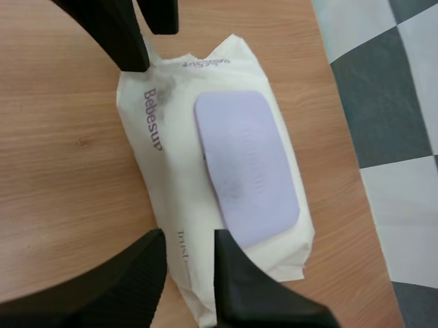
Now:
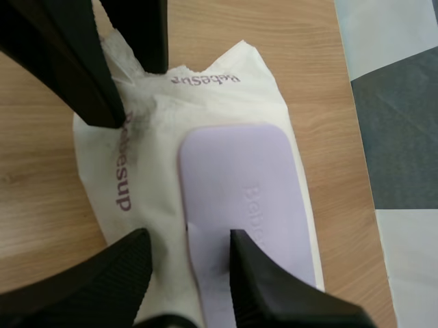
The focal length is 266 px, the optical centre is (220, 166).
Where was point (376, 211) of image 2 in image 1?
[360, 170]
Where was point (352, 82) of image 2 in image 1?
[331, 64]
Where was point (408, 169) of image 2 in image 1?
[382, 131]
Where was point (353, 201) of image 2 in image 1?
[339, 162]
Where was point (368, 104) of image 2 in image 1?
[346, 80]
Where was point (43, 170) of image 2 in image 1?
[100, 136]
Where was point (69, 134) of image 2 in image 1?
[115, 111]
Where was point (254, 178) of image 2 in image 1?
[247, 125]
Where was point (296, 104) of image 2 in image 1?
[284, 84]
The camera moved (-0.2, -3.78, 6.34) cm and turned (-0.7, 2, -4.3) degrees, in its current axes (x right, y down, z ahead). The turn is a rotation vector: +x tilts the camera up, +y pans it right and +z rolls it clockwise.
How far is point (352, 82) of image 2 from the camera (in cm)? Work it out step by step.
In image 1: (331, 64)
Lens distortion: small
Corrected for the turn = (331, 64) rotated by (0.7, -2, 4.3) degrees = (328, 70)
Shift in x = 328 - 352 = -24 px
Pixels from centre = 328 - 220 = 108 px
Depth = (focal length × move right - pixels from centre × move ahead) / shift = (266 × (-0.2) - 108 × 6.34) / (-24) = (-53.2 - 684.72) / (-24) = -737.92 / (-24) = 30.7 cm
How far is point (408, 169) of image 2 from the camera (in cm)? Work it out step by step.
In image 1: (382, 131)
Lens distortion: small
Corrected for the turn = (382, 131) rotated by (0.7, -2, 4.3) degrees = (372, 140)
Shift in x = 372 - 408 = -36 px
Pixels from centre = 372 - 220 = 152 px
Depth = (focal length × move right - pixels from centre × move ahead) / shift = (266 × (-0.2) - 152 × 6.34) / (-36) = (-53.2 - 963.68) / (-36) = -1016.88 / (-36) = 28.2 cm
